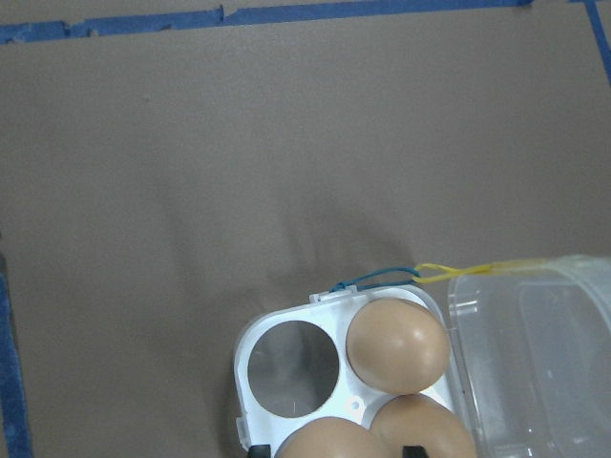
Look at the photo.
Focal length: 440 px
farther item, the surface at (x=50, y=364) vs the surface at (x=123, y=23) - The surface at (x=123, y=23).
the surface at (x=51, y=302) depth from viewpoint - 20.5cm.
camera range to the surface at (x=84, y=180) - 21.7cm.
which farther the surface at (x=261, y=341) vs the surface at (x=427, y=66) - The surface at (x=427, y=66).
distance camera to the surface at (x=344, y=309) - 20.8cm.
est. distance the surface at (x=51, y=302) to the surface at (x=427, y=66) - 24.7cm.
